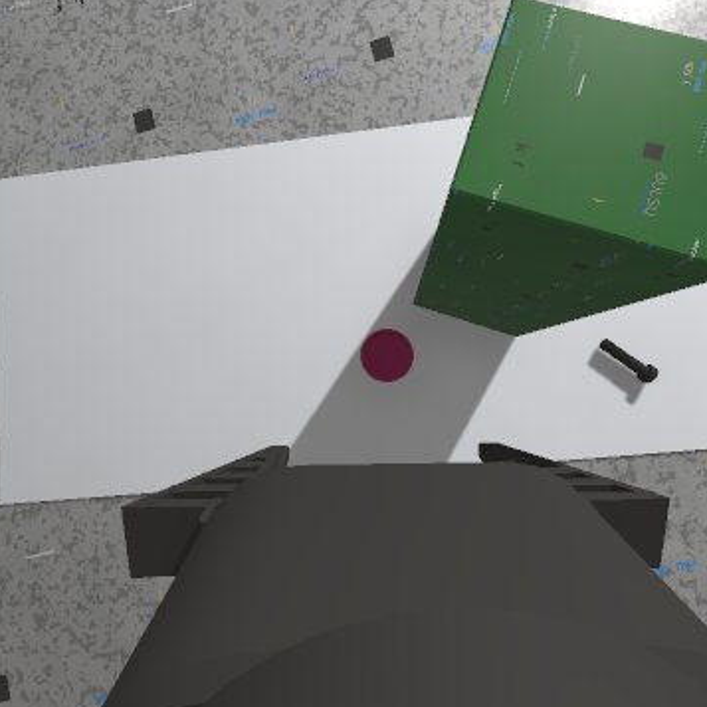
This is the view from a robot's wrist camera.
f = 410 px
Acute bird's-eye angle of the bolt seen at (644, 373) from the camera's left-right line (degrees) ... 37
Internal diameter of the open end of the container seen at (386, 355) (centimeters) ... 3
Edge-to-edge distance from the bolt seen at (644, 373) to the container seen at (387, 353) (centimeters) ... 13
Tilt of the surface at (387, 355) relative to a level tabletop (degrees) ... 0
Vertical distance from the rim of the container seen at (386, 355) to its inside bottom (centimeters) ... 2
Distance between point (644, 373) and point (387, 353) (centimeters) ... 17
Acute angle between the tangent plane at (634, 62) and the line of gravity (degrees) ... 90
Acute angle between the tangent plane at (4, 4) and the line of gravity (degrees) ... 90
